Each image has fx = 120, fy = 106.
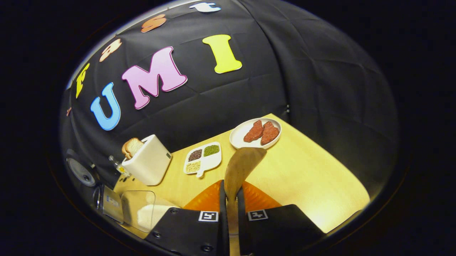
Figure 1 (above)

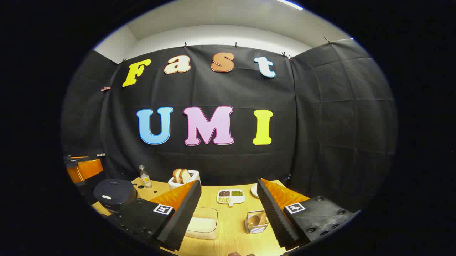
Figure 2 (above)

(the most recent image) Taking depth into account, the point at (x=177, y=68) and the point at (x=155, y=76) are 21 centimeters apart.
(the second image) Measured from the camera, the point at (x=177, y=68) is 75 centimeters away.
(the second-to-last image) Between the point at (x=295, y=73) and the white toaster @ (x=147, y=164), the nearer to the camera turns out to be the white toaster @ (x=147, y=164).
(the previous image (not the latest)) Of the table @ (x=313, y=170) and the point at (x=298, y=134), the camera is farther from the point at (x=298, y=134).
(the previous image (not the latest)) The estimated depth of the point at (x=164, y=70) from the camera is 46 centimeters.
